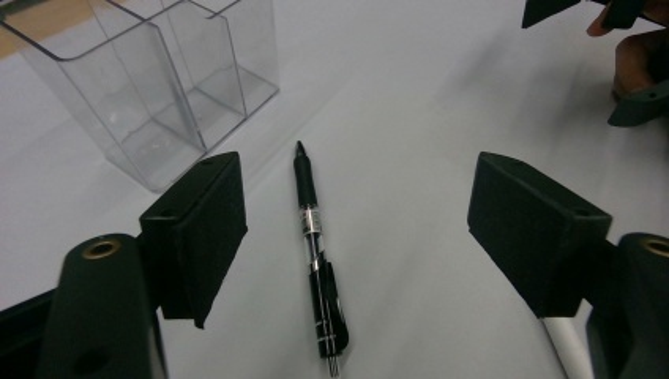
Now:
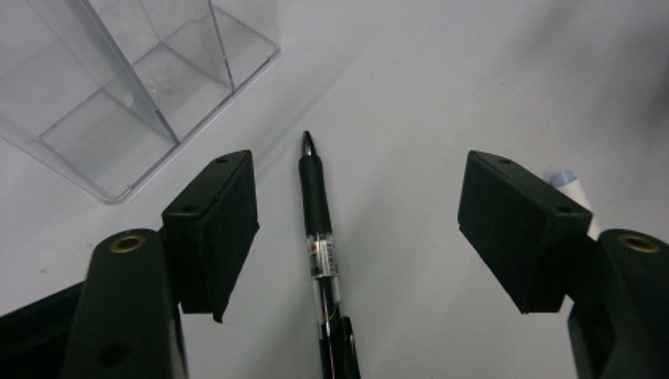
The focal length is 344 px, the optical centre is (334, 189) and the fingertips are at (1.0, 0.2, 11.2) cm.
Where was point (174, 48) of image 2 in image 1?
[204, 90]
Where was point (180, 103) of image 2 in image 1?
[208, 126]
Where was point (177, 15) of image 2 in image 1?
[210, 65]
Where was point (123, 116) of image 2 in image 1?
[168, 135]
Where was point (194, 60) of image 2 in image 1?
[219, 98]
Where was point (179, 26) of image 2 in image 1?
[209, 74]
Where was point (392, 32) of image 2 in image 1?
[363, 75]
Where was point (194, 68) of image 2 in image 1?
[218, 103]
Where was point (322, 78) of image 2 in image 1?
[311, 107]
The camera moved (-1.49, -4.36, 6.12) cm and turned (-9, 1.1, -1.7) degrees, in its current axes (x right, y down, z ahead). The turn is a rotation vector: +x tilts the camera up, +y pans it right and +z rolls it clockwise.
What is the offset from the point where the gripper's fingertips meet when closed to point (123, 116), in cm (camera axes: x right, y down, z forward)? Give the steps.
Match in image 1: (168, 135)
Lens distortion: small
With the camera's turn undone = (168, 135) rotated by (9, -1.1, 1.7) degrees = (156, 72)
Parallax in y = 72 - 116 = -44 px
Pixels from centre = 72 - 189 = -117 px
Depth = (focal length * move down - pixels from centre * move ahead) / parallax = (344 * (-4.36) - (-117) * 6.12) / (-44) = (-1499.84 - (-716.04)) / (-44) = -783.8 / (-44) = 17.8 cm
Right of the camera = (x - centre x) * depth / focal length = (123 - 334) * 17.8 / 344 = -10.9 cm
Down from the camera = (y - centre y) * depth / focal length = (116 - 189) * 17.8 / 344 = -3.8 cm
Offset = (right, down, depth) - fingertips = (-10.9, -3.8, 17.8) - (1.0, 0.2, 11.2) = (-11.9, -4.0, 6.6) cm
Is that point where the fingertips would close? no
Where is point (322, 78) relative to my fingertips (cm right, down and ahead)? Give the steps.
Match in image 1: (311, 107)
Lens distortion: small
With the camera's turn undone = (311, 107) rotated by (9, -1.1, 1.7) degrees = (306, 46)
Parallax in y = 46 - 78 = -32 px
Pixels from centre = 46 - 189 = -143 px
Depth = (focal length * move down - pixels from centre * move ahead) / parallax = (344 * (-4.36) - (-143) * 6.12) / (-32) = (-1499.84 - (-875.16)) / (-32) = -624.68 / (-32) = 19.5 cm
Right of the camera = (x - centre x) * depth / focal length = (322 - 334) * 19.5 / 344 = -0.7 cm
Down from the camera = (y - centre y) * depth / focal length = (78 - 189) * 19.5 / 344 = -6.3 cm
Offset = (right, down, depth) - fingertips = (-0.7, -6.3, 19.5) - (1.0, 0.2, 11.2) = (-1.7, -6.5, 8.3) cm
Is that point where the fingertips would close? no
